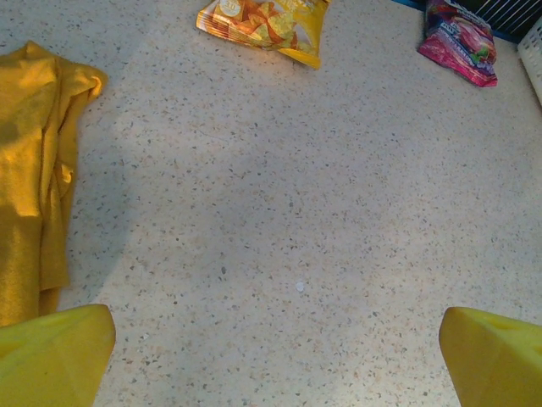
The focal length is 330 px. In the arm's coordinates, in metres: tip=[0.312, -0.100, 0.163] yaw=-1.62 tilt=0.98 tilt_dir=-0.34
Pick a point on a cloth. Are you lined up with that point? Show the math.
Cloth: pixel (47, 89)
Going straight down, the gripper lands at: (188, 344)
Error right in the picture ≈ -0.118 m
Error up in the picture ≈ 0.154 m
Picture right, in the arm's axes = (cos(yaw), sin(yaw)) = (cos(-1.62), sin(-1.62)) = (-0.049, -0.999)
Picture up, in the arm's axes = (-sin(yaw), cos(yaw)) = (0.999, -0.049)
Move = error right × picture right + error up × picture up = -0.118 × (-0.049, -0.999) + 0.154 × (0.999, -0.049) = (0.160, 0.110) m
Goal = tip + move = (0.312, -0.100) + (0.160, 0.110) = (0.472, 0.010) m
Length of the move = √(0.160² + 0.110²) = 0.194 m
Lined up (within 0.02 m)? 0.194 ≥ 0.02, so no
